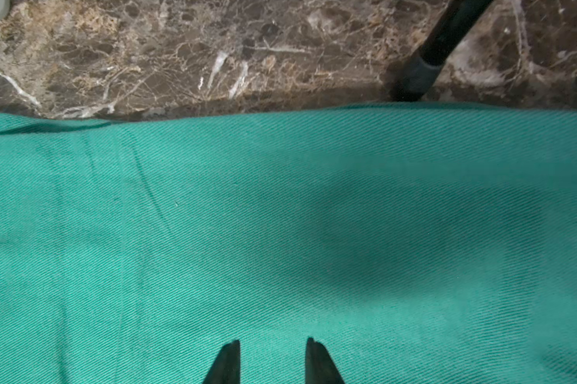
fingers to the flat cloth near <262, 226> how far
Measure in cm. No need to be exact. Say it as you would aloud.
Seven centimetres.

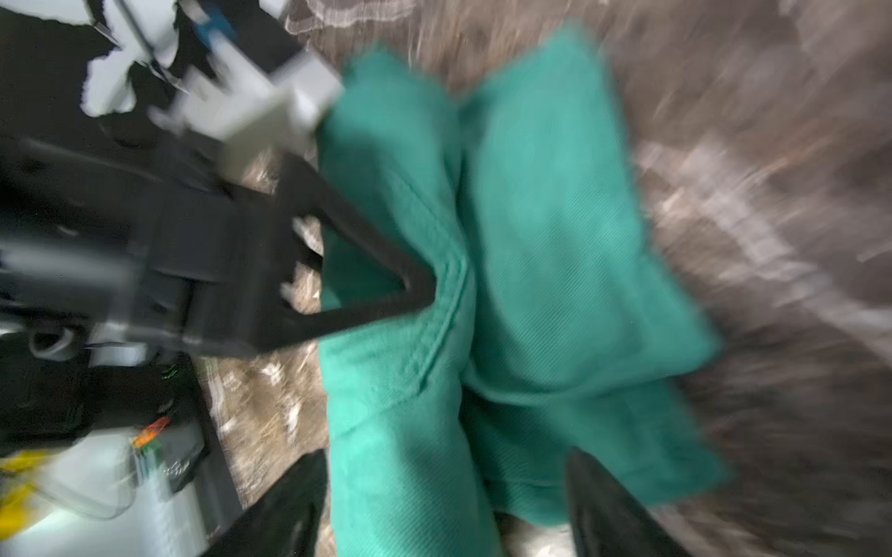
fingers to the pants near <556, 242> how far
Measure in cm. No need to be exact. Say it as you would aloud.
Eleven centimetres.

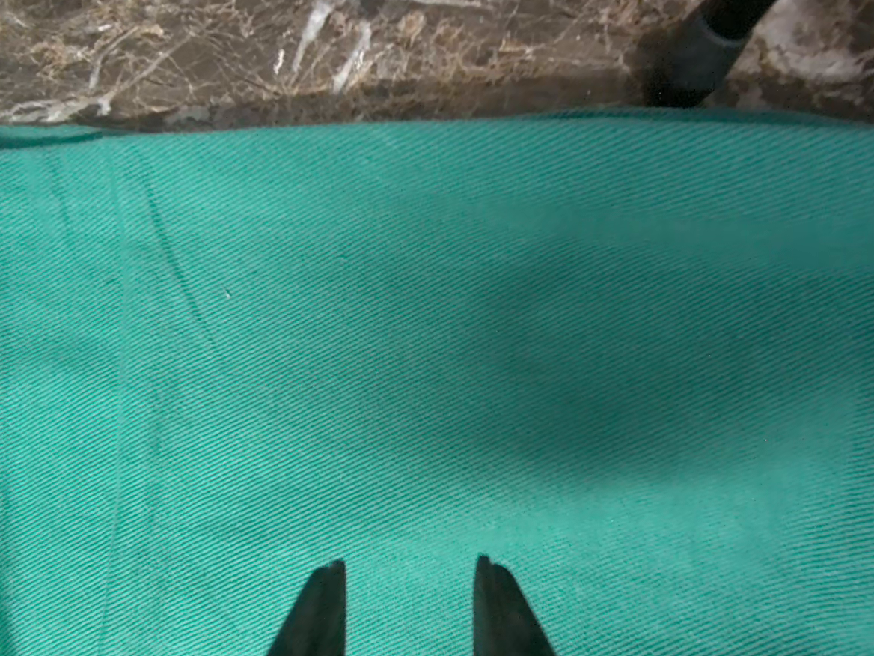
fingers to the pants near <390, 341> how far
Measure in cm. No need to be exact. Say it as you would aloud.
Seven centimetres.

